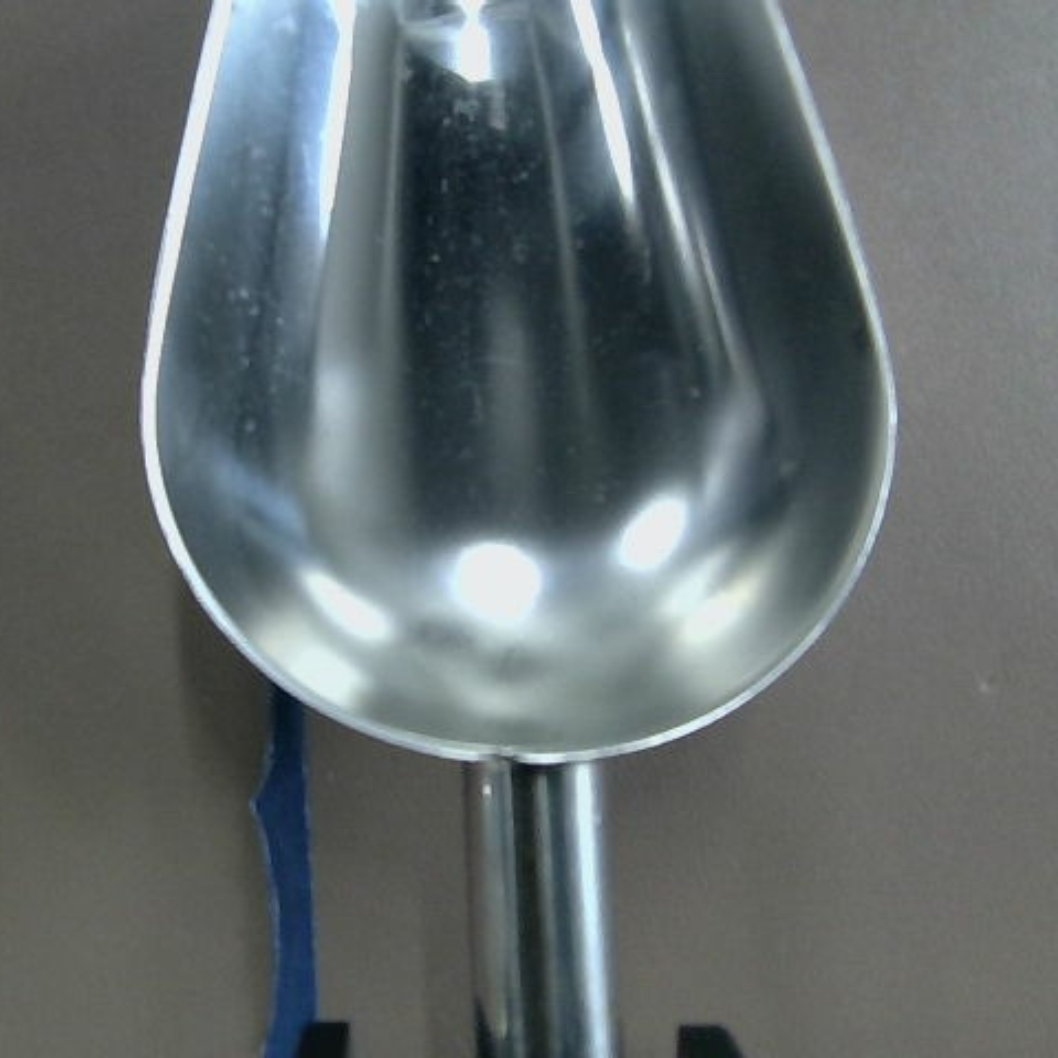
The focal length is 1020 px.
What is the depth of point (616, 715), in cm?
14.4
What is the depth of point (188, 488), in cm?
13.9
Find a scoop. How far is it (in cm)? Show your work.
Position in the image: (521, 406)
Edge pixels: (164, 529), (873, 529)
Size in pixels = 873 - 164 = 709 px
Real size ≈ 10.4 cm
Distance = focal length * real size / size in pixels = 1020 * 10.4 / 709 = 15.0 cm
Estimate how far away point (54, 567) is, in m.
0.175
